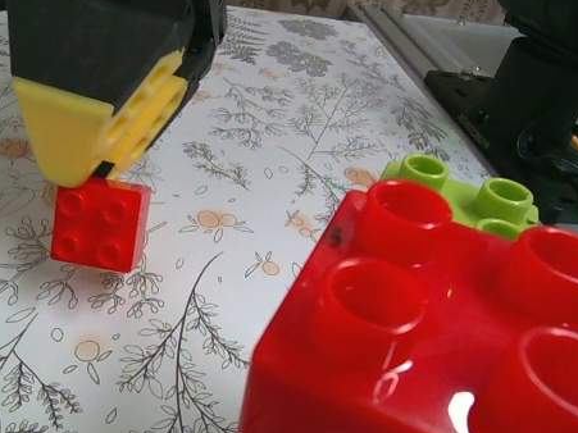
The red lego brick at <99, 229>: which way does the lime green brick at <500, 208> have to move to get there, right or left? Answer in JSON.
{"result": "left"}
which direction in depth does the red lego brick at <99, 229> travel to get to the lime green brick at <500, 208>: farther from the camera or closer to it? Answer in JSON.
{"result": "closer"}
